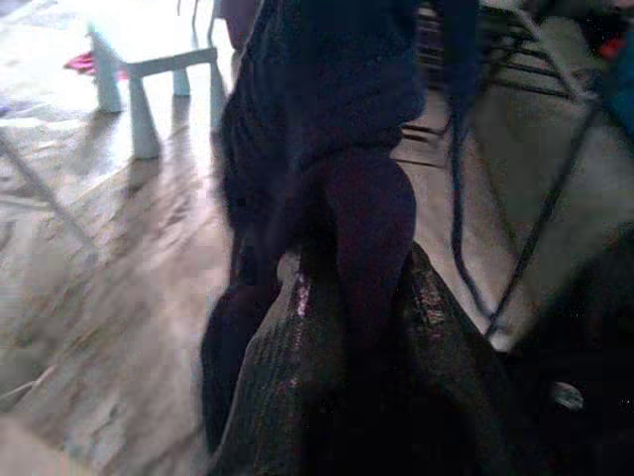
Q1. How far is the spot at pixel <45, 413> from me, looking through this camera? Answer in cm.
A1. Close to 69.6 cm.

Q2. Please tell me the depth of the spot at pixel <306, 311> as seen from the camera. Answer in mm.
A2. Somewhere near 62 mm.

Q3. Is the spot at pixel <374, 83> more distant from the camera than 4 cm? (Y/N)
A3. Y

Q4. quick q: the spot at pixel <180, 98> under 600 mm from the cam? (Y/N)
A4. N

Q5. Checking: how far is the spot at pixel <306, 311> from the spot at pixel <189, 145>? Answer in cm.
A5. Looks like 122.1 cm.

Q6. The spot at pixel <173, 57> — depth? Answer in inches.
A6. Roughly 38.1 in from the viewpoint.

